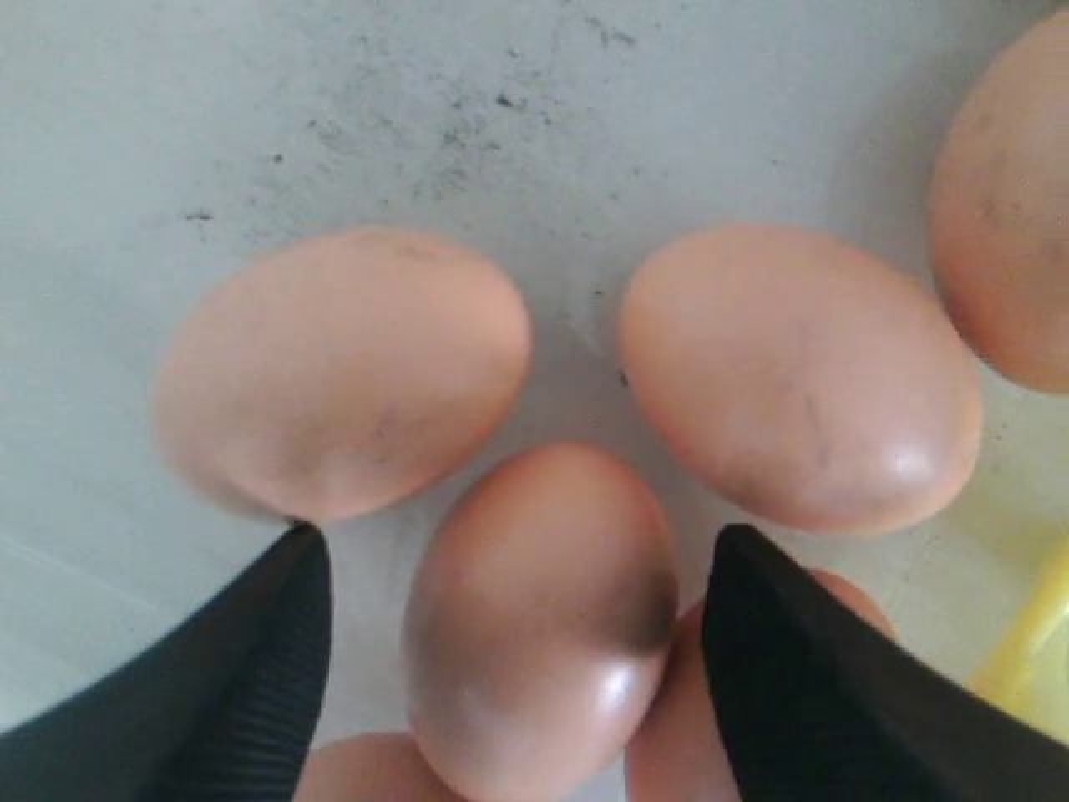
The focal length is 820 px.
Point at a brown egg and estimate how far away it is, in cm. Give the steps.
Location: (540, 617)
Endpoints: (405, 622), (672, 622)
Size in pixels = 672 - 405 = 267 px
Real size ≈ 4.1 cm
Depth = focal length × real size / size in pixels = 820 × 4.1 / 267 = 12.6 cm
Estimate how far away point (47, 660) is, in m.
0.161
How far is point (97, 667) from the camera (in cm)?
16.1
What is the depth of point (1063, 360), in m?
0.113
